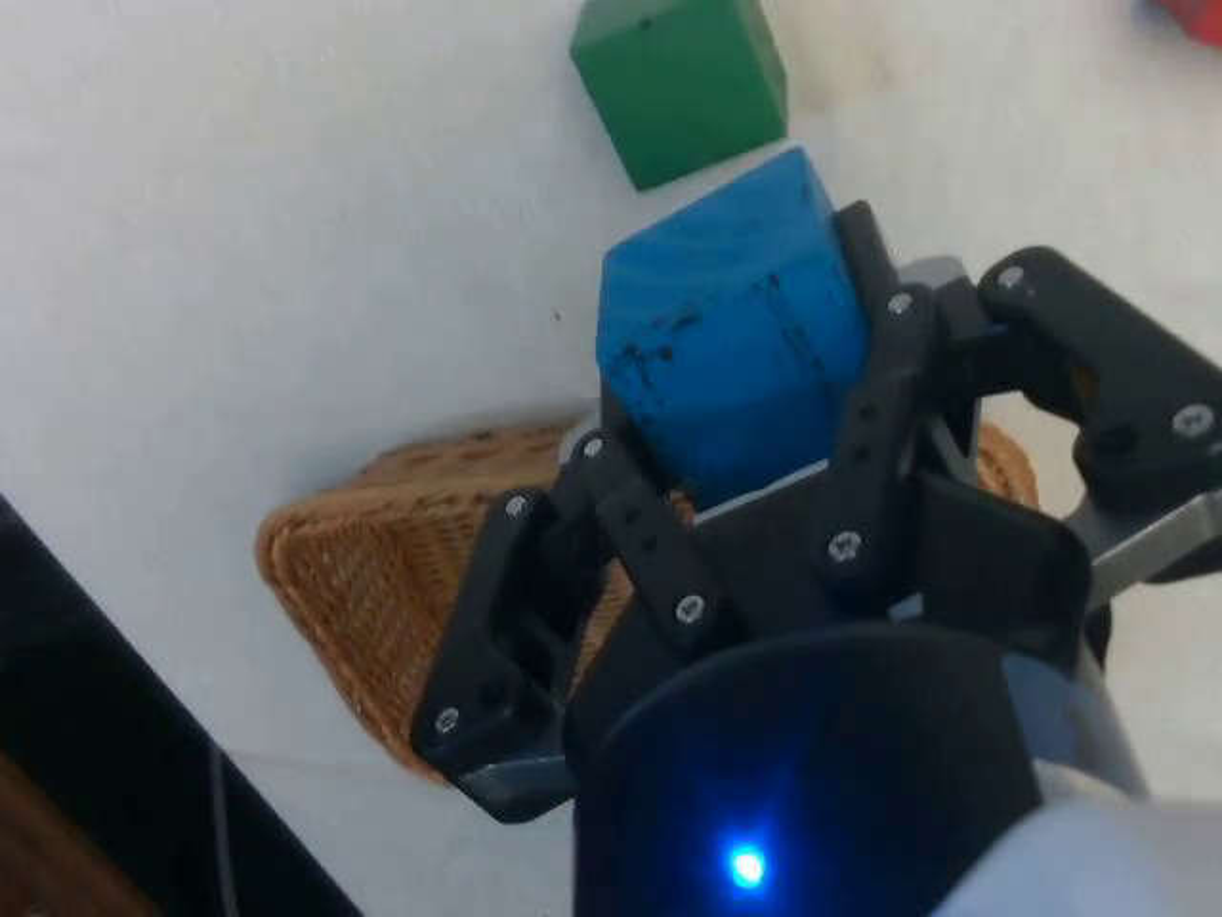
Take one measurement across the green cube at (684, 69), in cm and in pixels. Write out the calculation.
Physical size ≈ 6.1 cm
Edges: (593, 105), (772, 36)
Apparent size = √((772 - 593)² + (105 - 36)²) = 192 px
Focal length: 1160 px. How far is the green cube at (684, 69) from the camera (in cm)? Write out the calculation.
Distance = focal length × physical size / apparent size = 1160 × 6.1 / 192 = 36.9 cm
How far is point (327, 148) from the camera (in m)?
0.419
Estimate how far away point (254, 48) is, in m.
0.399
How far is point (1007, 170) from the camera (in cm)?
39.9
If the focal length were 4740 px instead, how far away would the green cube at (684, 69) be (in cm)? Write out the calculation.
Distance = focal length × physical size / apparent size = 4740 × 6.1 / 192 = 150.6 cm
